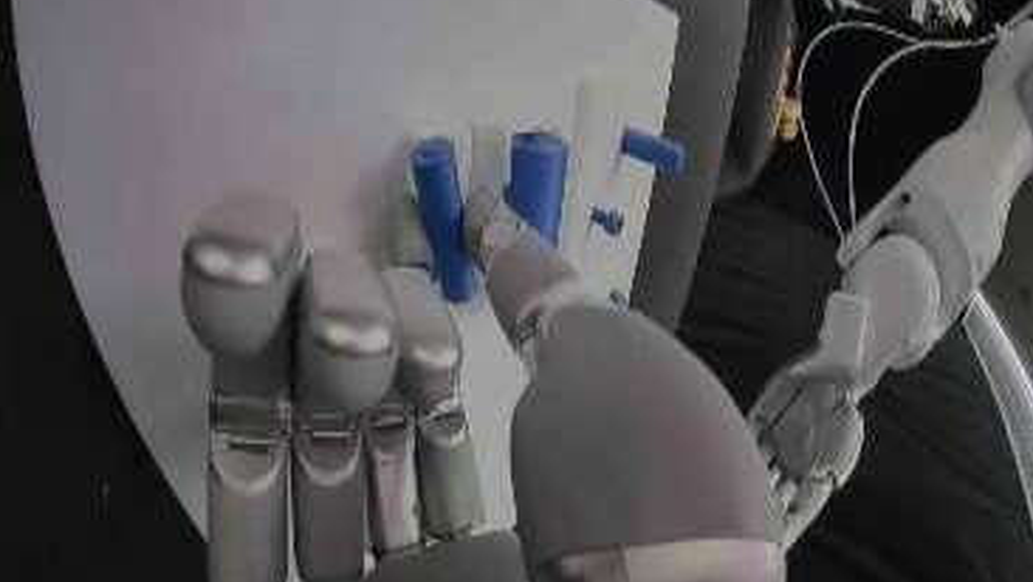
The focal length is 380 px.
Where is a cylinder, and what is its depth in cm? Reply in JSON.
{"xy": [540, 173], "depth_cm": 14.7}
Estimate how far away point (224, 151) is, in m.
0.087
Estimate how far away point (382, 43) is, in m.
0.108
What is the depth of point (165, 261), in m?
0.084
